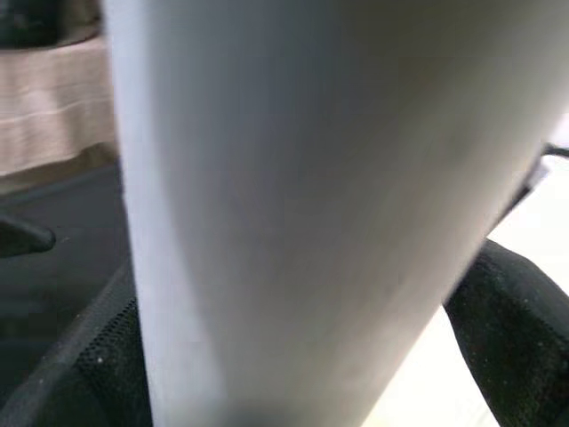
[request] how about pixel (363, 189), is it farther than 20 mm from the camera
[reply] yep
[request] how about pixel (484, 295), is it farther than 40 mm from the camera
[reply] yep
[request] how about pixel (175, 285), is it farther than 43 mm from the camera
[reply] yep
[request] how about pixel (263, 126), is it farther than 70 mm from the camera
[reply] nope
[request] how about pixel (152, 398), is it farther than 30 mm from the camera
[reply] yep
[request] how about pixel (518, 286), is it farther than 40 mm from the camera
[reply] yep
